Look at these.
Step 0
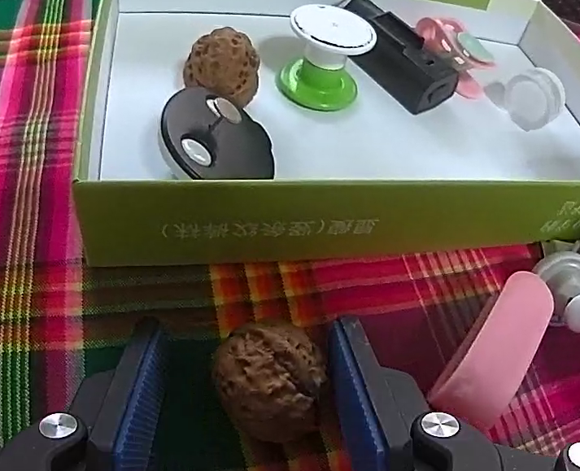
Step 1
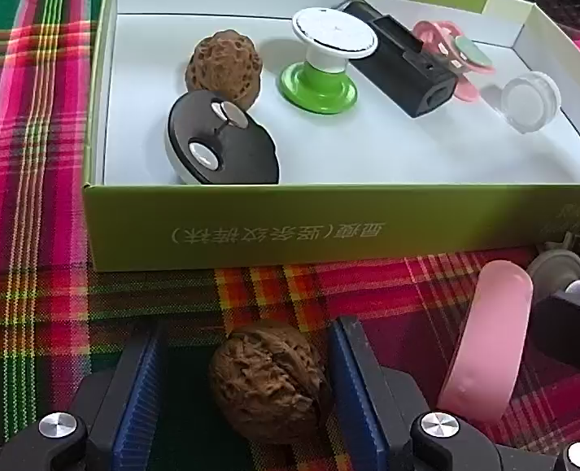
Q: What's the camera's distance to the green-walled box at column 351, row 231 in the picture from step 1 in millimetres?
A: It's roughly 139 millimetres from the lens.
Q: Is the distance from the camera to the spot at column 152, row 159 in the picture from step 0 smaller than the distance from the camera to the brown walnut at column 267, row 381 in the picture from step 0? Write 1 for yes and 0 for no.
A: 0
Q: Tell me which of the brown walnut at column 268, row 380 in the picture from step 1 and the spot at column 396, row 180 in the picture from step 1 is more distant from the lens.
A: The spot at column 396, row 180 in the picture from step 1 is more distant.
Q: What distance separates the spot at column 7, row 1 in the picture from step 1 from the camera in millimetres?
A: 208 millimetres or so.
